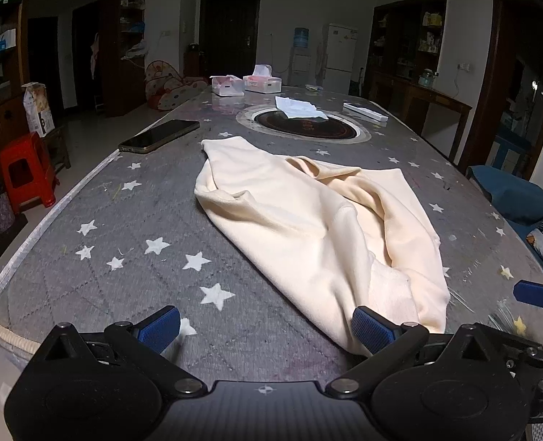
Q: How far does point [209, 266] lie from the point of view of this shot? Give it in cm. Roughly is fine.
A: 21 centimetres.
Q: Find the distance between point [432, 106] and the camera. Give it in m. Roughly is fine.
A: 2.51 metres.
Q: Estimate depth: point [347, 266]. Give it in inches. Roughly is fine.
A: 7 inches.
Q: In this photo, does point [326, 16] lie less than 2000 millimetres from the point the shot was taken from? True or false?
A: False.
